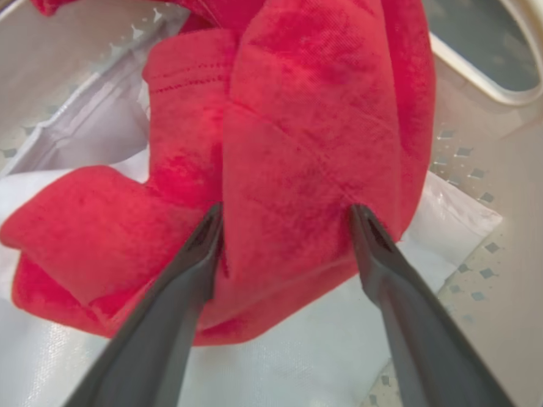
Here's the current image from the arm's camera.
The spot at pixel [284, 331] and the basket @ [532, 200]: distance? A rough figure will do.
14 centimetres

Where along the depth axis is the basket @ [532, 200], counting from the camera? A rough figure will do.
11 centimetres

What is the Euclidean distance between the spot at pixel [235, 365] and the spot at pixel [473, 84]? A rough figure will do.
19 centimetres

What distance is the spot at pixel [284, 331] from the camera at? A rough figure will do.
17 centimetres

